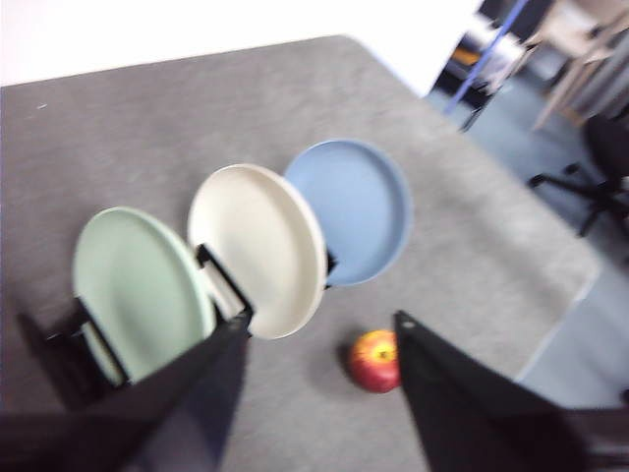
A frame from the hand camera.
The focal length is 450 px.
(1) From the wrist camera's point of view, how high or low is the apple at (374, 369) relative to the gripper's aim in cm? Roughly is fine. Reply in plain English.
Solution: 26 cm down in the wrist view.
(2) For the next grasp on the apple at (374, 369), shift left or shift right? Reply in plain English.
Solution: Right, that's it.
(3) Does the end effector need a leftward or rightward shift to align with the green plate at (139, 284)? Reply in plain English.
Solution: Left, I think.
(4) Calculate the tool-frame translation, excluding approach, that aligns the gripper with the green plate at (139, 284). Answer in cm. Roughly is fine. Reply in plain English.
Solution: The gripper should go 18 cm left and 13 cm down.
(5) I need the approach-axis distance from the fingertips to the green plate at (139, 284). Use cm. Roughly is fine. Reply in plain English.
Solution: About 29 cm.
